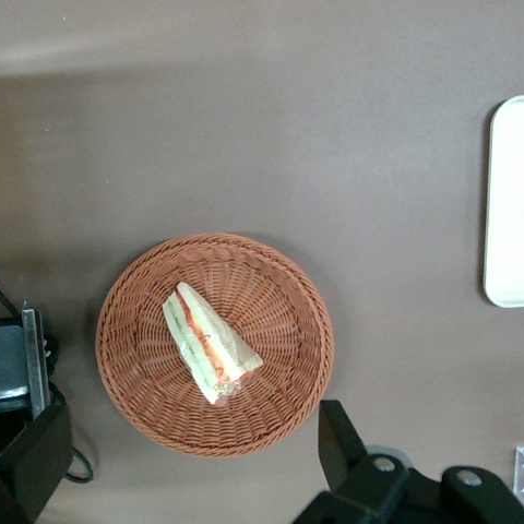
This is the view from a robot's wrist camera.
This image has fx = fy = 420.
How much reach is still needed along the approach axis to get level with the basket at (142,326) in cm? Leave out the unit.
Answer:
38.4
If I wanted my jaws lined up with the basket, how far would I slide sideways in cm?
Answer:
13.1 left
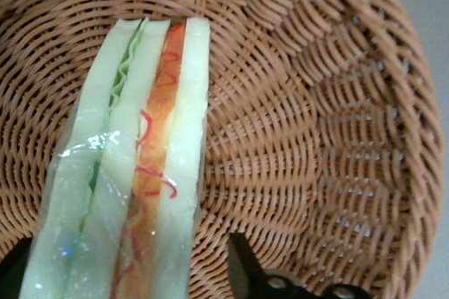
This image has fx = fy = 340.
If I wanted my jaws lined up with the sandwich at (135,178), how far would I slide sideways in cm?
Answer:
0.4 left
